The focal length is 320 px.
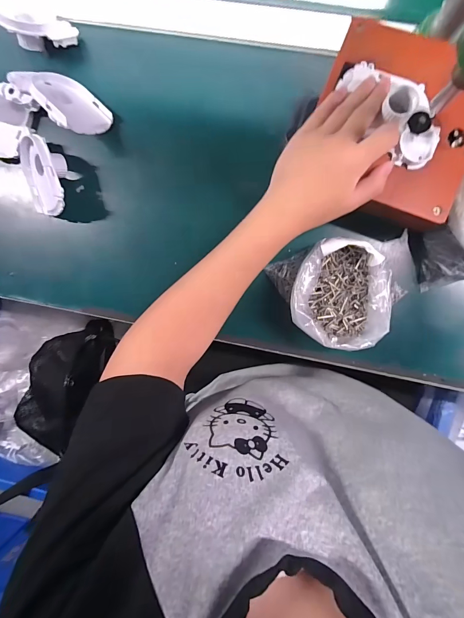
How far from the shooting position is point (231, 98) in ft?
1.237

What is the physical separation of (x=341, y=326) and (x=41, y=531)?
301mm

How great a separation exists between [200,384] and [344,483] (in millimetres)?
303

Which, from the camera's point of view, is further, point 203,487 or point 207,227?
point 207,227

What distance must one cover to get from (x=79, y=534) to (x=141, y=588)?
50mm

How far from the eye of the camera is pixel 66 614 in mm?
170

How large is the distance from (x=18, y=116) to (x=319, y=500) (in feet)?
1.692

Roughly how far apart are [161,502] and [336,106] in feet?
1.157

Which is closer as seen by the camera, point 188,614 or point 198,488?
point 188,614

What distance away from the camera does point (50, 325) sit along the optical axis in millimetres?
623

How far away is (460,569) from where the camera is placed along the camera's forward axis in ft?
0.597

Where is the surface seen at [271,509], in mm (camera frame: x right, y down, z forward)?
(28, 141, 228)

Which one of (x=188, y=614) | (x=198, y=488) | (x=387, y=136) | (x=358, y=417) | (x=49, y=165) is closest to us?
(x=188, y=614)

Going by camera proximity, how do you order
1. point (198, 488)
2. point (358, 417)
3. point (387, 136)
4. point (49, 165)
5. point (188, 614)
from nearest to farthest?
point (188, 614) < point (198, 488) < point (387, 136) < point (358, 417) < point (49, 165)

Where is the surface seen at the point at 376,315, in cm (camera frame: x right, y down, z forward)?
(14.8, 0.6, 33.2)

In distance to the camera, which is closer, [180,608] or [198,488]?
[180,608]

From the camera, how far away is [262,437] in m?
0.278

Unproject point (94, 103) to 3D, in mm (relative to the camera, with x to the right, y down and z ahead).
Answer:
(-163, -244, 384)

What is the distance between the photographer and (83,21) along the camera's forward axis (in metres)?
0.386

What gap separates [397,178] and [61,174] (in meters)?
0.370

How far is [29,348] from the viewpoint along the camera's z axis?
0.629m

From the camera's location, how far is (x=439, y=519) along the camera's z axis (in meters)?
0.203

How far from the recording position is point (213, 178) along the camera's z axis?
397mm
